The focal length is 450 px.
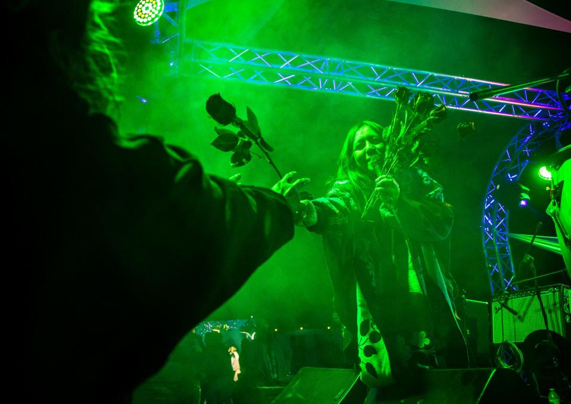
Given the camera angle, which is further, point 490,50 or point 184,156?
point 490,50

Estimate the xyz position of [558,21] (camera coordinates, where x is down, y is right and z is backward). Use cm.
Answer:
(-239, 362, -590)

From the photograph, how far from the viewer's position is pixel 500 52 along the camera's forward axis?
671 cm

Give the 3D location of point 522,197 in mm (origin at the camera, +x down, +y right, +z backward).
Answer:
(-81, 4046, -7602)

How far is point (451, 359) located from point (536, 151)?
18.9ft

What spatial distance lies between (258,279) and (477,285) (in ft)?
13.9

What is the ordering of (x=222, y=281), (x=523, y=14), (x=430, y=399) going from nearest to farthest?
(x=222, y=281) < (x=430, y=399) < (x=523, y=14)

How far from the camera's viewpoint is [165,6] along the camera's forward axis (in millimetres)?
5000

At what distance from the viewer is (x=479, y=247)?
827 cm

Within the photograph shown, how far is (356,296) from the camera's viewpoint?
2744mm

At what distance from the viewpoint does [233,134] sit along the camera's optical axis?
1.85m

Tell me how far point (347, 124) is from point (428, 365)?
5.25 meters

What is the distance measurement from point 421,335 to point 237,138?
1588mm

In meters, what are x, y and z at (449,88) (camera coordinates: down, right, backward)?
(-1.58, 2.28, -6.18)

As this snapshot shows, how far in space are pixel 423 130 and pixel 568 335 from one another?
4.09 meters

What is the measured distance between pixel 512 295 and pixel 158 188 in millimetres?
6393

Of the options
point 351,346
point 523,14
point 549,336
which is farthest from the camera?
point 523,14

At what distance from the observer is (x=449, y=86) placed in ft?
20.6

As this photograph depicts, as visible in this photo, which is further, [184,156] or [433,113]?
[433,113]

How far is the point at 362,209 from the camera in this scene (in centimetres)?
294

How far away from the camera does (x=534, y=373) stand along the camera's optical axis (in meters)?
5.23

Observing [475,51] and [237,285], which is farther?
[475,51]

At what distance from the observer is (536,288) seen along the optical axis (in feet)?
17.2
